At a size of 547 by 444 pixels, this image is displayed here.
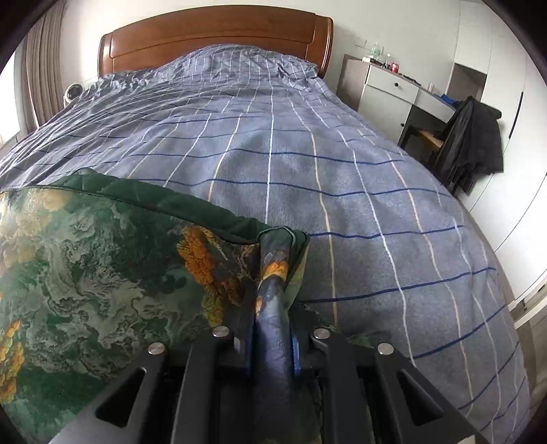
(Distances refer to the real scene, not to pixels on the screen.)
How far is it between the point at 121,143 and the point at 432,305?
0.414 metres

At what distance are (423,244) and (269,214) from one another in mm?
131

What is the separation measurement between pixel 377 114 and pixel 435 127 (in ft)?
2.392

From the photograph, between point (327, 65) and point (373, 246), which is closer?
point (373, 246)

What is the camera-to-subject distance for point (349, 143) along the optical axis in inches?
10.02

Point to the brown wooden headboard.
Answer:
(215,38)

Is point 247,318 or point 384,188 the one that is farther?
point 384,188

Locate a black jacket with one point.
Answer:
[472,143]

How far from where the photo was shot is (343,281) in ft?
0.420

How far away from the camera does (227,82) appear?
2.250 feet

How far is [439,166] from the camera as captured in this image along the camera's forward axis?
103.8cm

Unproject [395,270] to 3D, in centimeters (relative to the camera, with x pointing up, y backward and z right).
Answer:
(-2.5, -12.8, 8.9)

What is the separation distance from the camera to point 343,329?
11.0 centimetres

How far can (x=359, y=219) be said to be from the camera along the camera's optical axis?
0.159 meters

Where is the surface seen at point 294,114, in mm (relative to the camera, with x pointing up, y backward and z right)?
(241, -368, 49)

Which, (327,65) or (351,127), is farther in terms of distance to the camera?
(327,65)

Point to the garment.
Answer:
(102, 273)

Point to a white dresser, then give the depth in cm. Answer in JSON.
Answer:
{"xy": [390, 92], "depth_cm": 95.6}

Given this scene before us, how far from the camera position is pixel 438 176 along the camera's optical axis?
1062 millimetres

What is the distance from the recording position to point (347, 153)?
0.230 metres

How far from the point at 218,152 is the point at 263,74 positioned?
0.917 m
